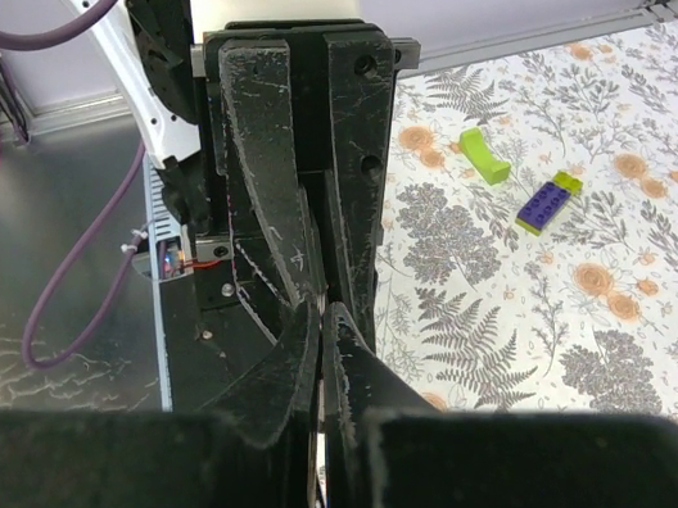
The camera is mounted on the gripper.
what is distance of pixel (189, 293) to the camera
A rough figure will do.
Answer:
615 millimetres.
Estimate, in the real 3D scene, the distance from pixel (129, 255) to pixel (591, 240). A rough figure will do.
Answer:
532 millimetres.
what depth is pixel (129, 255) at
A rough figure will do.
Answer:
645 millimetres.
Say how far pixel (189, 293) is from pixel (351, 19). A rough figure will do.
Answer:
475 millimetres.
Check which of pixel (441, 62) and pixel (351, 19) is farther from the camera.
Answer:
Pixel (441, 62).
